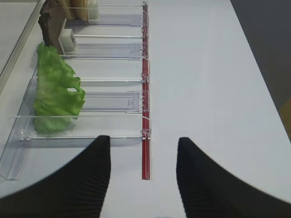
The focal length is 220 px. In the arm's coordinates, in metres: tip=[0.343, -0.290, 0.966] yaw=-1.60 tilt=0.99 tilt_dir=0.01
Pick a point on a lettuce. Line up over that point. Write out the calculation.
Lettuce: at (55, 90)
Spot straight below the gripper: (153, 206)
Error right in the image ≈ -0.121 m
Error up in the image ≈ 0.124 m
Image right, in the arm's axes = (cos(yaw), sin(yaw)) = (cos(-1.60), sin(-1.60)) = (-0.029, -1.000)
Image up, in the arm's axes = (-sin(yaw), cos(yaw)) = (1.000, -0.029)
Move = error right * image right + error up * image up = -0.121 * (-0.029, -1.000) + 0.124 * (1.000, -0.029) = (0.128, 0.117) m
New position = tip + move = (0.343, -0.290) + (0.128, 0.117) = (0.471, -0.173) m
Length of the move = sqrt(0.128^2 + 0.117^2) = 0.173 m
Lined up already (within 0.02 m)? 0.173 >= 0.02, so no
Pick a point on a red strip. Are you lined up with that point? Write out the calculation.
Red strip: at (145, 90)
Spot straight below the gripper: (153, 206)
Error right in the image ≈ -0.009 m
Error up in the image ≈ 0.173 m
Image right, in the arm's axes = (cos(yaw), sin(yaw)) = (cos(-1.60), sin(-1.60)) = (-0.029, -1.000)
Image up, in the arm's axes = (-sin(yaw), cos(yaw)) = (1.000, -0.029)
Move = error right * image right + error up * image up = -0.009 * (-0.029, -1.000) + 0.173 * (1.000, -0.029) = (0.173, 0.004) m
New position = tip + move = (0.343, -0.290) + (0.173, 0.004) = (0.516, -0.286) m
Length of the move = sqrt(0.173^2 + 0.004^2) = 0.173 m
Lined up (within 0.02 m)? 0.173 >= 0.02, so no
